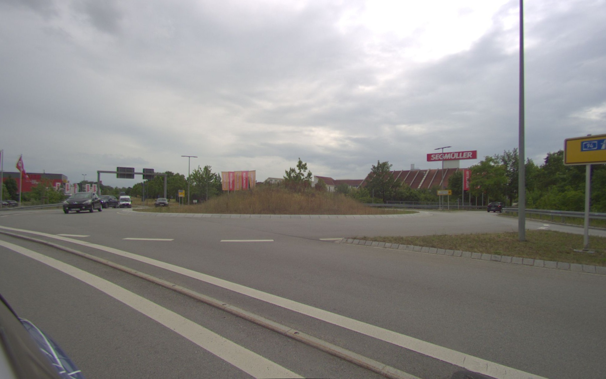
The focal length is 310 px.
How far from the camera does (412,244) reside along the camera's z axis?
829cm

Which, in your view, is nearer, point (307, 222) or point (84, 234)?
point (84, 234)

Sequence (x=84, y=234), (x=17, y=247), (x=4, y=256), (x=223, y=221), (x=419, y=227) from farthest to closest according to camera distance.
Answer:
1. (x=223, y=221)
2. (x=419, y=227)
3. (x=84, y=234)
4. (x=17, y=247)
5. (x=4, y=256)

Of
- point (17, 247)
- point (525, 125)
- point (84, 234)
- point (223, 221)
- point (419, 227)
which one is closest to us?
point (17, 247)

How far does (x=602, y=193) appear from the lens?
24.6 meters

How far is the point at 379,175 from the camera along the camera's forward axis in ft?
202

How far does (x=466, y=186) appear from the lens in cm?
6274

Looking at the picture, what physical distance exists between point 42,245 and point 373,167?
5951 cm

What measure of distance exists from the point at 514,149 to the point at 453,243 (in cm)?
6964

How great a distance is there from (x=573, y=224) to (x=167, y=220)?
2442 cm

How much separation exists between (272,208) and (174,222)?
779 cm

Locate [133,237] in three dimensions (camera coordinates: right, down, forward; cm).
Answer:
(-527, 151, 1005)

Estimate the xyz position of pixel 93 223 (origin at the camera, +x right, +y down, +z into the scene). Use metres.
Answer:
(-9.36, 1.57, 14.36)

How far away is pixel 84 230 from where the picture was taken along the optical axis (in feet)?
38.4

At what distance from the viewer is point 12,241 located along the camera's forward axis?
924 centimetres

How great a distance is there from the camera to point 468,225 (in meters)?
15.9

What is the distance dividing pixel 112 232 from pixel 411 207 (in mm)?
44241

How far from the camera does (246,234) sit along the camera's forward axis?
35.3 ft

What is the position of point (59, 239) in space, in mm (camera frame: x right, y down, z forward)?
(-7250, 1496, 9551)

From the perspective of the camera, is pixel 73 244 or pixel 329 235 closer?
pixel 73 244

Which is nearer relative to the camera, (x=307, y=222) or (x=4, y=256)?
(x=4, y=256)

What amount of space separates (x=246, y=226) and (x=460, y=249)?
8.11 meters

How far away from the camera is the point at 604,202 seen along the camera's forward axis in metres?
23.3
